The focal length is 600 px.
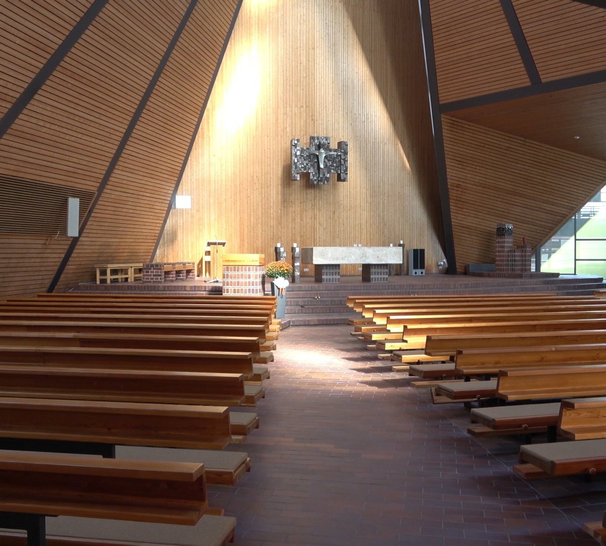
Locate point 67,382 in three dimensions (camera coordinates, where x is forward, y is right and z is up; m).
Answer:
(2.75, -1.07, -0.50)

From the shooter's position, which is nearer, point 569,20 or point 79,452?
point 79,452

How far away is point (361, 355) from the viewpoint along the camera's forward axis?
256 inches

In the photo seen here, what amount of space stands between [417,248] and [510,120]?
12.3ft

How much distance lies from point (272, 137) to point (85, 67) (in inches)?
248

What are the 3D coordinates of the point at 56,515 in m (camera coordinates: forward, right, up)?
(1.75, -0.71, -0.70)

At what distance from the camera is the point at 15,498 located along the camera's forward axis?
1.65 m

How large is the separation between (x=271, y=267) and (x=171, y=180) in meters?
4.55

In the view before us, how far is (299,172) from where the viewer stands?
13.7 m

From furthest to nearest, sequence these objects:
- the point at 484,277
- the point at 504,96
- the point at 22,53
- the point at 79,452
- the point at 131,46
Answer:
the point at 484,277 → the point at 504,96 → the point at 131,46 → the point at 22,53 → the point at 79,452

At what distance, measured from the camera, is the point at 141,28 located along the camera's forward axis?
28.5 feet

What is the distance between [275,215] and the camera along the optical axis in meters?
13.8

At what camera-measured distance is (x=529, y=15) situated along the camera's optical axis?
9.24 meters

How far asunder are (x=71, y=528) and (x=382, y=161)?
13.3 meters

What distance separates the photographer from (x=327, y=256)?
36.3 ft

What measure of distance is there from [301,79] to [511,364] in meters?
11.5

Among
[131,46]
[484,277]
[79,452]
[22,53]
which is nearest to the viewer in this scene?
[79,452]

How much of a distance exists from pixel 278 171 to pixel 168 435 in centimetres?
1201

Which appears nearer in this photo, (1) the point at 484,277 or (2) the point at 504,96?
(2) the point at 504,96

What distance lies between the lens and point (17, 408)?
7.28ft

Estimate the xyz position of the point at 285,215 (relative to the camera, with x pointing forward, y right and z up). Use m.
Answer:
(13.88, -0.40, 1.33)

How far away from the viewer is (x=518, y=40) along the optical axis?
31.7ft

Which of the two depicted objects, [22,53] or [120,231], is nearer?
[22,53]
